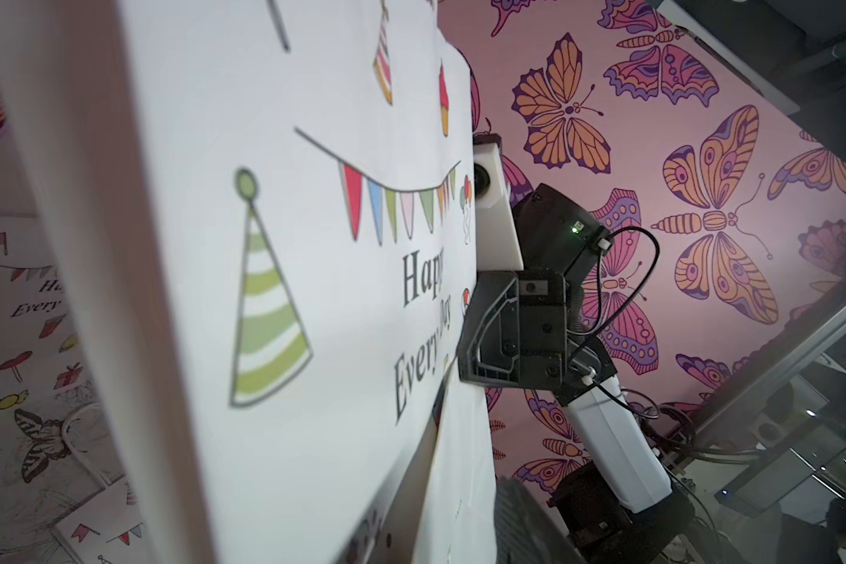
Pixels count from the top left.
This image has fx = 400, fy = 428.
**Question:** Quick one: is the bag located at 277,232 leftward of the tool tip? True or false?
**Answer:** true

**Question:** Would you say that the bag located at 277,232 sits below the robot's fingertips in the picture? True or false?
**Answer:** false

